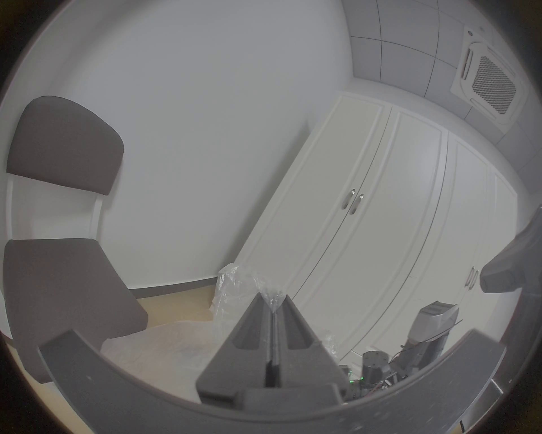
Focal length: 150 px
I'd like the distance from the camera to the spot at pixel x=298, y=273.
[A] 367 millimeters [B] 1281 millimeters [C] 686 millimeters
Answer: [C]
I'd like the distance from the camera to the spot at pixel x=358, y=275.
[A] 572 millimeters [B] 177 millimeters [C] 318 millimeters [D] 1027 millimeters
Answer: [A]
I'd like the distance from the camera to the spot at pixel x=272, y=254.
[A] 759 millimeters [B] 3633 millimeters [C] 347 millimeters [D] 1661 millimeters
Answer: [A]
